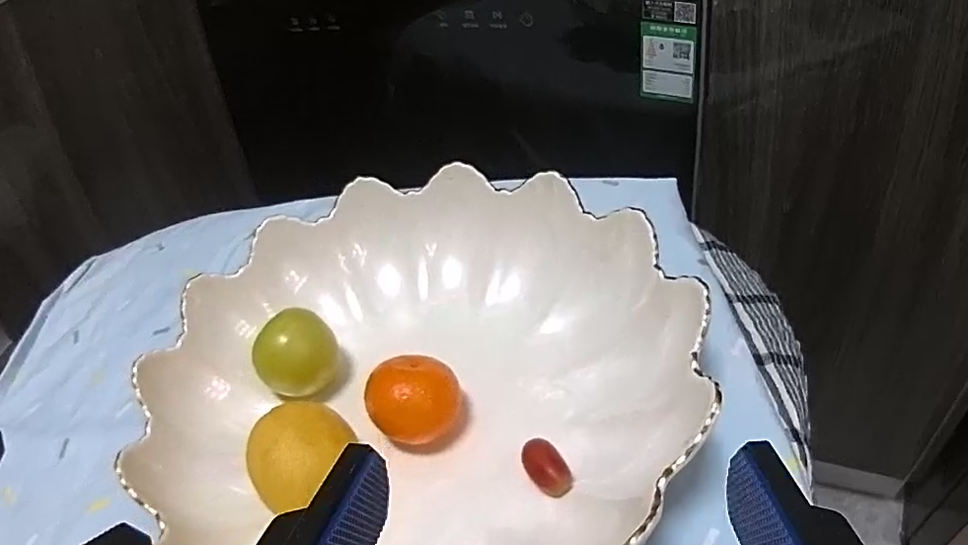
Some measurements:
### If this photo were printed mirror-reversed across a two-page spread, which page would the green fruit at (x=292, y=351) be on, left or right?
right

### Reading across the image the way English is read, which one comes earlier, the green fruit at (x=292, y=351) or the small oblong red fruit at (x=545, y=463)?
the green fruit

